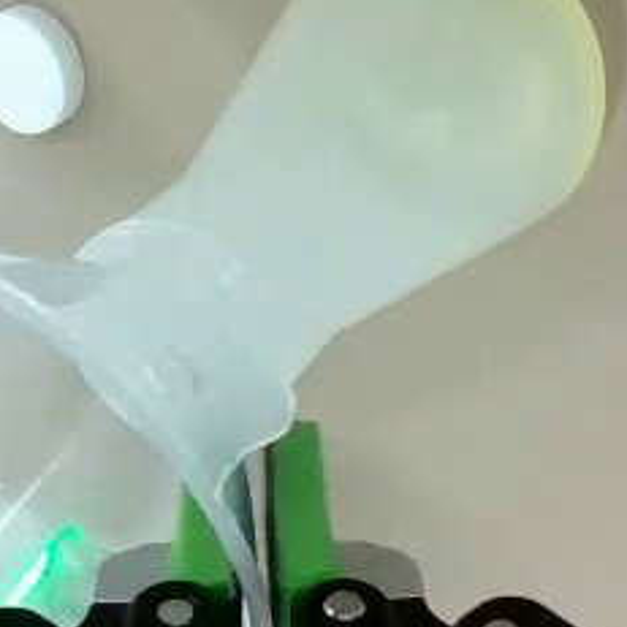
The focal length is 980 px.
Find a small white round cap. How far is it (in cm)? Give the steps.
Pixel: (25, 58)
Edges: (6, 9), (46, 127)
Size in the image = sqrt((46 - 6)^2 + (127 - 9)^2) = 125 px
Physical size ≈ 5.1 cm
Distance = focal length * physical size / size in the image = 980 * 5.1 / 125 = 40.0 cm
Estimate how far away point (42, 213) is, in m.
0.44
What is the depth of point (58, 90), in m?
0.38
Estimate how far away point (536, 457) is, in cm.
35.7
